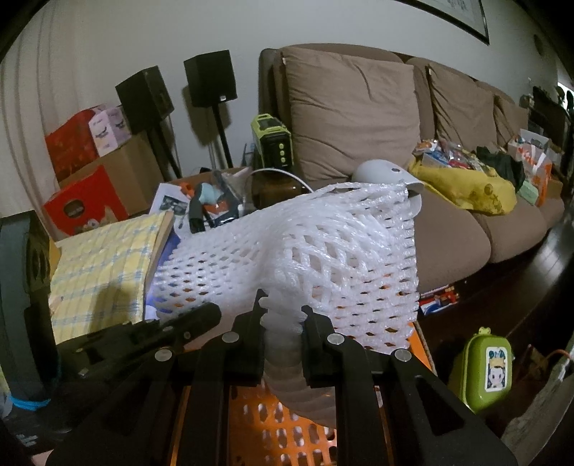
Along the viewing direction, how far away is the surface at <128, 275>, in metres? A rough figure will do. 0.22
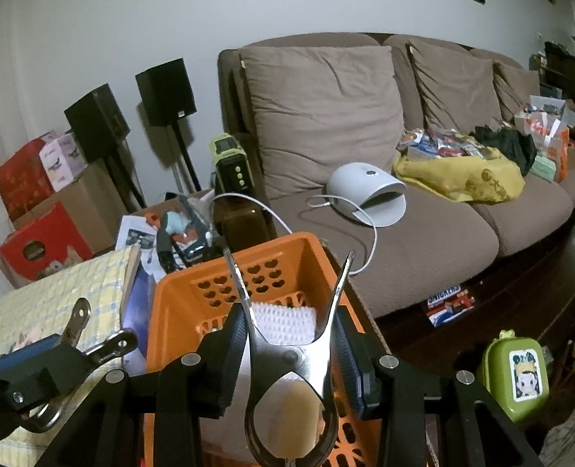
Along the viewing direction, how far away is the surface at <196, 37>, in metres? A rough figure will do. 0.79
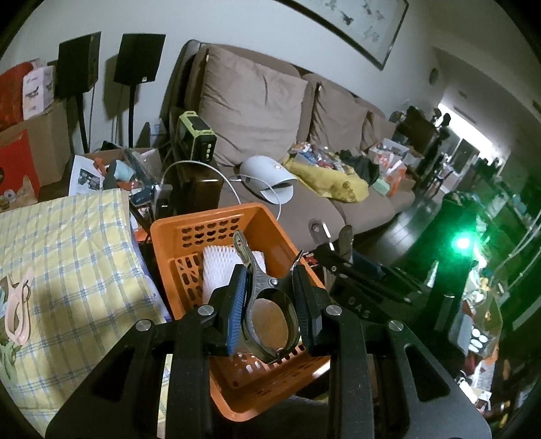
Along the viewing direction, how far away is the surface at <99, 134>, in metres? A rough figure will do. 0.74
